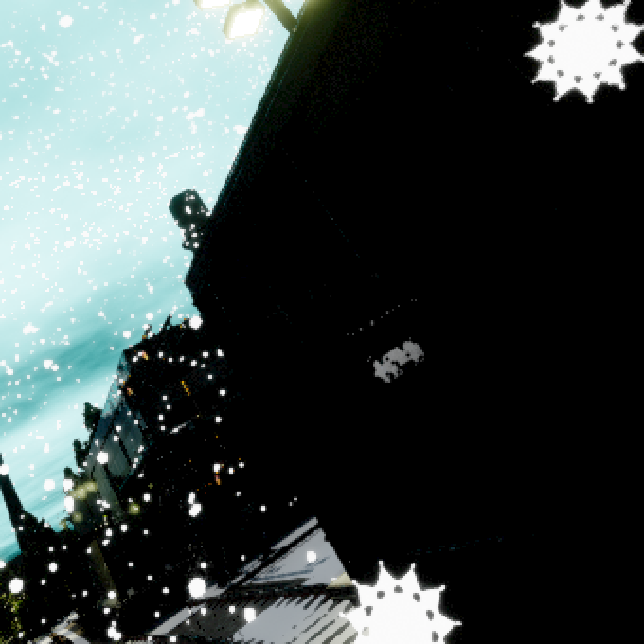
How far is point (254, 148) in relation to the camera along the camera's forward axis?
4.54 meters

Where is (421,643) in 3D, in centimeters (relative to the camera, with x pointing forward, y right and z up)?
(122, 16, -55)

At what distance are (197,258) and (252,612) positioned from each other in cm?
333

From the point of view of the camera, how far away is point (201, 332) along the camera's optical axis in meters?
31.6

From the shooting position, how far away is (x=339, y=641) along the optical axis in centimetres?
1129

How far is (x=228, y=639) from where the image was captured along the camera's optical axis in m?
17.0

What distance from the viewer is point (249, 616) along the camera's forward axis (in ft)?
20.0

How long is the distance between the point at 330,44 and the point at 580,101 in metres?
3.13

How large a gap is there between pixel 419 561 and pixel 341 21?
13.3 ft

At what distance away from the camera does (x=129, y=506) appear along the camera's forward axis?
44.4 m

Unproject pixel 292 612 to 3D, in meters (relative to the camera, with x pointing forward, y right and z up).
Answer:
(15.49, -0.83, -6.51)

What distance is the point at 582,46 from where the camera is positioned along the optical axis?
31.9 inches

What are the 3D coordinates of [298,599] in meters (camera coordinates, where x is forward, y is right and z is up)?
(16.45, -0.74, -6.61)

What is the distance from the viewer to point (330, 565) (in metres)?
18.7

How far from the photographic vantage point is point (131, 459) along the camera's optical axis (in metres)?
38.3

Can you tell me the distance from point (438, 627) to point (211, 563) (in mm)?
33004
